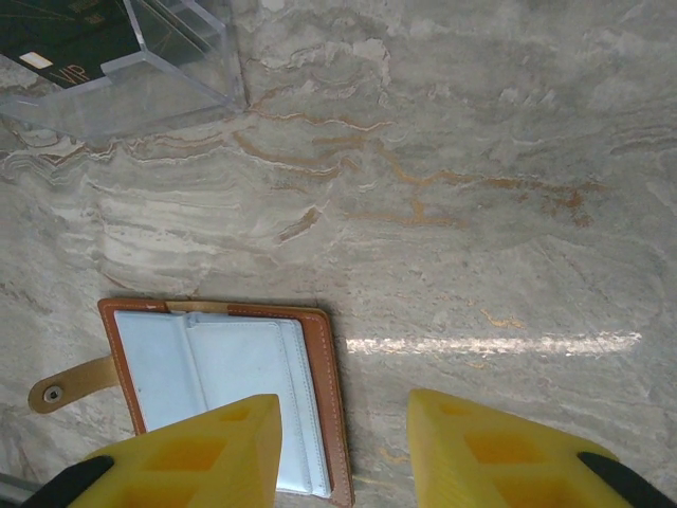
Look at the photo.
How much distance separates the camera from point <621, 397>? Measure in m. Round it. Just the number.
0.14

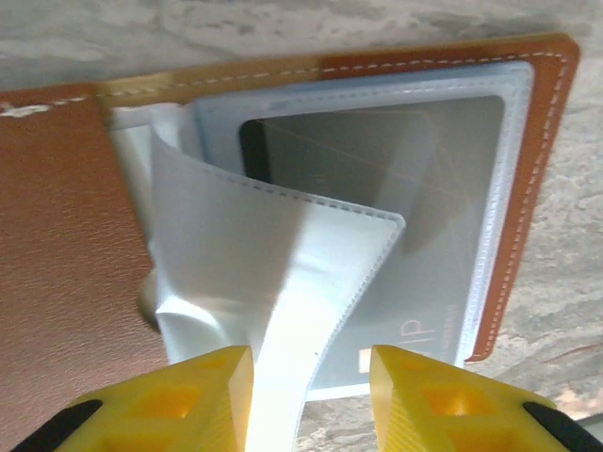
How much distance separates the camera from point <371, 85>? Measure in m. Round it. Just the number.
0.08

